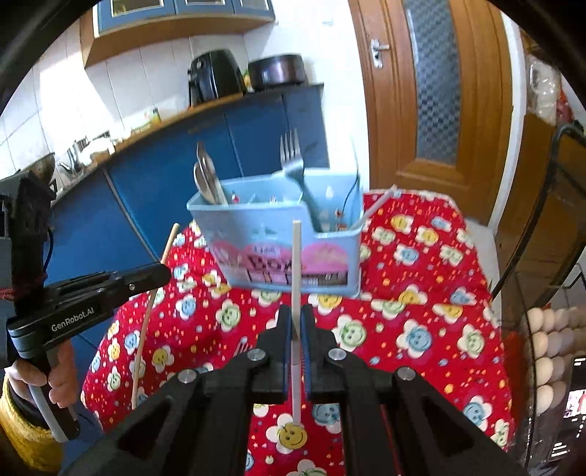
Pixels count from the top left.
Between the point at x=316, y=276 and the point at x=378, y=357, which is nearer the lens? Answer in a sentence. The point at x=378, y=357 sits closer.
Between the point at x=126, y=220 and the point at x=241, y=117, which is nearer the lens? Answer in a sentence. That's the point at x=126, y=220.
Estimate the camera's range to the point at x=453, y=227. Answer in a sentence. It's roughly 0.312 metres from the lens.
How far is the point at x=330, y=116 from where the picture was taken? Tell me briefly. Looks like 1.219 metres.
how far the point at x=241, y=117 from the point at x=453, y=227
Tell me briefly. Close to 0.812 metres.
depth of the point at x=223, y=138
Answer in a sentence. It's roughly 0.719 metres from the lens.
